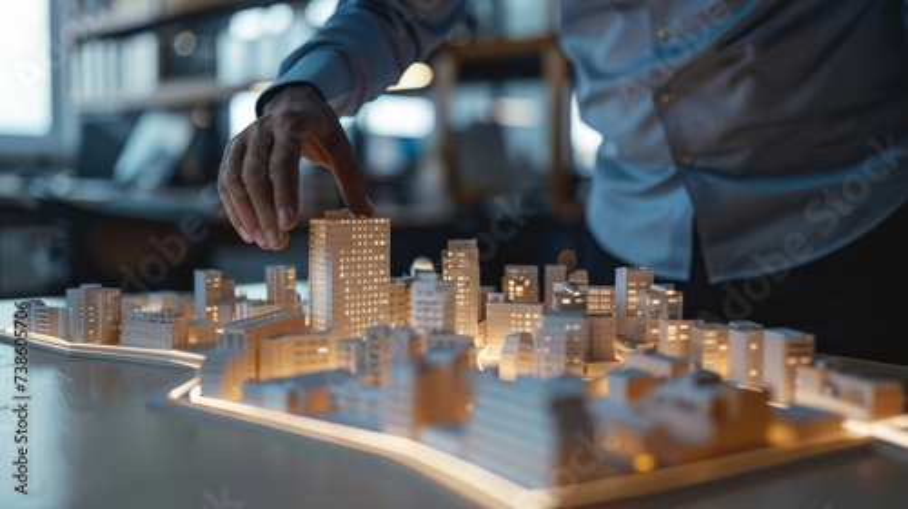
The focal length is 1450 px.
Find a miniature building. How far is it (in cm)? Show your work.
Location: (685, 422)
Opposite edges: (598, 437), (769, 409)
Size in the image = √((769 − 598)² + (437 − 409)²) = 173 px
True size ≈ 14.9 cm
Distance from the camera = focal length × true size / size in the image = 1450 × 14.9 / 173 = 124.9 cm
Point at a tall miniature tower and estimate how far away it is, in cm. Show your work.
Location: (347, 273)
Opposite edges: (333, 349), (349, 213)
Size in the image = √((349 − 333)² + (349 − 213)²) = 137 px
True size ≈ 15.7 cm
Distance from the camera = focal length × true size / size in the image = 1450 × 15.7 / 137 = 166.2 cm
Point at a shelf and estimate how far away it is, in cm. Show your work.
Location: (166, 97)
Opposite edges: (75, 106), (264, 80)
Size in the image = √((264 − 75)² + (106 − 80)²) = 191 px
True size ≈ 53.8 cm
Distance from the camera = focal length × true size / size in the image = 1450 × 53.8 / 191 = 408.4 cm
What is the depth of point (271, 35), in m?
3.817
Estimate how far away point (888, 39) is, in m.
1.806
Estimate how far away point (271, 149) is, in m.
1.699
